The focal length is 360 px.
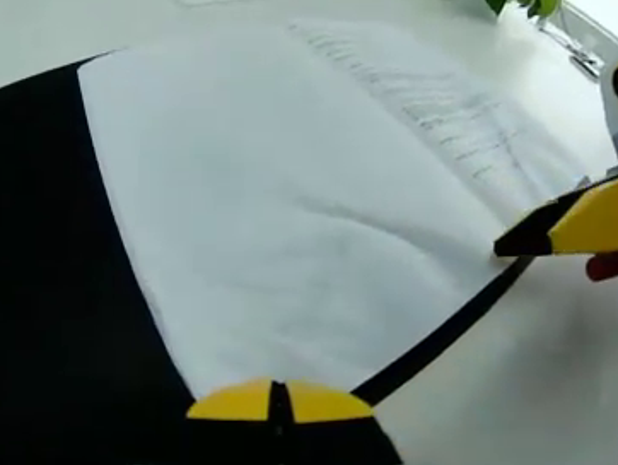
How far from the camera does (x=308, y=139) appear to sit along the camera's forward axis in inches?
8.21

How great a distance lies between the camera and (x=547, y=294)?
0.182 meters

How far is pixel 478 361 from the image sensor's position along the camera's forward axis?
0.149 meters

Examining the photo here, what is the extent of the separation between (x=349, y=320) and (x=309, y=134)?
11.8 centimetres

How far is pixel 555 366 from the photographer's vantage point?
15.3 centimetres

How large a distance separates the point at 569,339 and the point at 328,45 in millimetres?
302

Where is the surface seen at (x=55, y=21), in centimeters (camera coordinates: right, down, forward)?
(-29.9, -25.3, 29.6)

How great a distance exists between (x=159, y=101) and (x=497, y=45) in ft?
1.915

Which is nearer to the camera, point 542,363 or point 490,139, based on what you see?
point 542,363

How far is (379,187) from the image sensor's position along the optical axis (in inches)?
7.61

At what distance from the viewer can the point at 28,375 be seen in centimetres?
10.1

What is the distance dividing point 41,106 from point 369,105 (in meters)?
0.241

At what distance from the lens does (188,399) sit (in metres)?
0.115

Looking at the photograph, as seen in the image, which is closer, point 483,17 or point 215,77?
point 215,77

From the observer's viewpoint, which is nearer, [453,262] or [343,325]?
[343,325]

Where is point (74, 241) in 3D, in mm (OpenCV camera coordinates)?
(-108, 6, 142)

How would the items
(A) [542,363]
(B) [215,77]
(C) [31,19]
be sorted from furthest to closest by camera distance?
(C) [31,19]
(B) [215,77]
(A) [542,363]

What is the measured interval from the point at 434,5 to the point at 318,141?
0.610 meters

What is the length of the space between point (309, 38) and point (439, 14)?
40.9 centimetres

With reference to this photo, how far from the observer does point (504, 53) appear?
486mm

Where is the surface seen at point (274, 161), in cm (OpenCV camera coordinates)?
(-1.9, -3.9, 19.2)

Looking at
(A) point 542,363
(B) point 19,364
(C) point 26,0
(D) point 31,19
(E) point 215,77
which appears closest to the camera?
(B) point 19,364

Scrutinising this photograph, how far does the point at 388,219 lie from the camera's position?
18.0 cm
